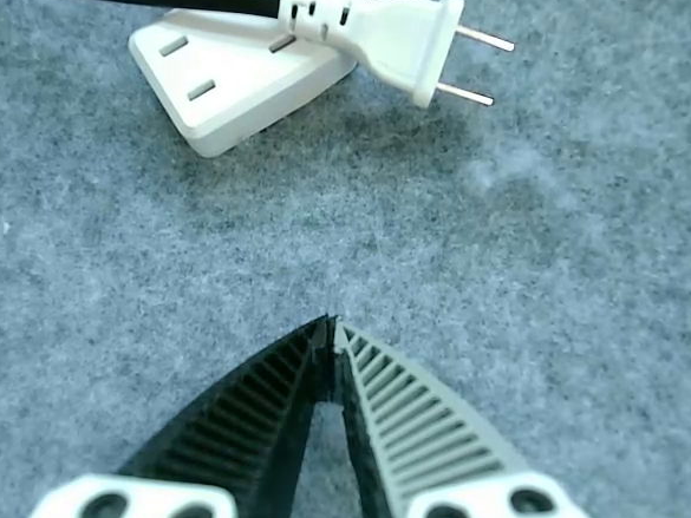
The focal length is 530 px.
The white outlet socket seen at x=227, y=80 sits 12.6 cm from the camera.
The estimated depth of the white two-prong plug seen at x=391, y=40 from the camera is 12.0 cm.
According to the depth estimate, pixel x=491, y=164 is 13.6 cm from the camera.
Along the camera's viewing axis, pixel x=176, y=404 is 13.0 cm out.
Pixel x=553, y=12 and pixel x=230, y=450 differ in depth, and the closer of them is pixel x=230, y=450.
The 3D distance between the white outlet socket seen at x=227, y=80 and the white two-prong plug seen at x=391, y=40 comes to 3.9 cm.
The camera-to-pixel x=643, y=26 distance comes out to 13.6 cm.
